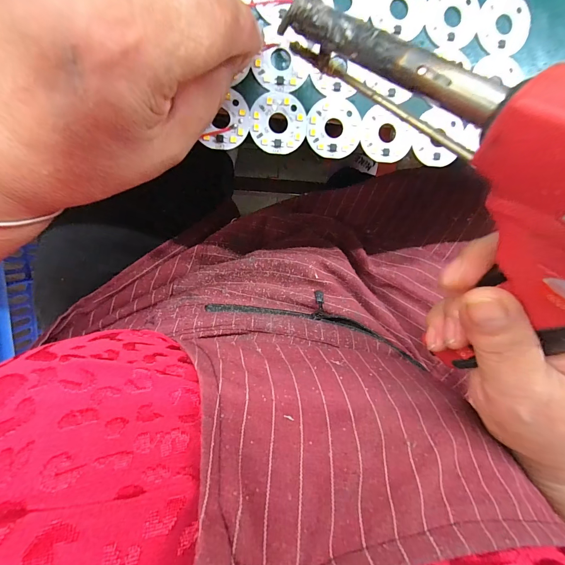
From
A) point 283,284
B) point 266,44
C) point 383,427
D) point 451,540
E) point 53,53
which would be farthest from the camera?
point 283,284

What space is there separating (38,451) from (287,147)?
0.169m

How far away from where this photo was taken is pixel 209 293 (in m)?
0.239

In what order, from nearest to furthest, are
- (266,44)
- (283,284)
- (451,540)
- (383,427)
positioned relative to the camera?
(451,540), (383,427), (266,44), (283,284)

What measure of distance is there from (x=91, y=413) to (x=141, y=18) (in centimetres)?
13.5

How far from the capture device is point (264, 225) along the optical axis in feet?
1.022

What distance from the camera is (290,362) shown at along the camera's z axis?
16.2 cm

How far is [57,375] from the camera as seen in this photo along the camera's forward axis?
0.127 metres

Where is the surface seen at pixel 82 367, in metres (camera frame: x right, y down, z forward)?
(-0.088, 0.038, 0.131)

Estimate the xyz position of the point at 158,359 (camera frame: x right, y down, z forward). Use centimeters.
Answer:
(-6.0, 3.7, 14.3)

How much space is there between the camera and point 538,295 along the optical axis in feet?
0.364

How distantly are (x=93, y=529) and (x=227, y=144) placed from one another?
0.167m

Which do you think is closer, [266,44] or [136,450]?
[136,450]

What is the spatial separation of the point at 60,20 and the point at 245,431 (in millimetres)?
143

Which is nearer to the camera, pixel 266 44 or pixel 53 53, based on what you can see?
pixel 53 53

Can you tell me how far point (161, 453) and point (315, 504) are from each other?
2.34 inches

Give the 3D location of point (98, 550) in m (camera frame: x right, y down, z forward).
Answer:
(-0.053, 0.078, 0.086)

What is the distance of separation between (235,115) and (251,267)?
127 millimetres

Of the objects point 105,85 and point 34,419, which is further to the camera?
point 34,419

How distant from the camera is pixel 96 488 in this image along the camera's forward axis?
9.5 cm

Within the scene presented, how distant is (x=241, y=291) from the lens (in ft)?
0.808

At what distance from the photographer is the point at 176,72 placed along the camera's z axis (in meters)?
0.101

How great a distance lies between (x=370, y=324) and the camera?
0.262 meters
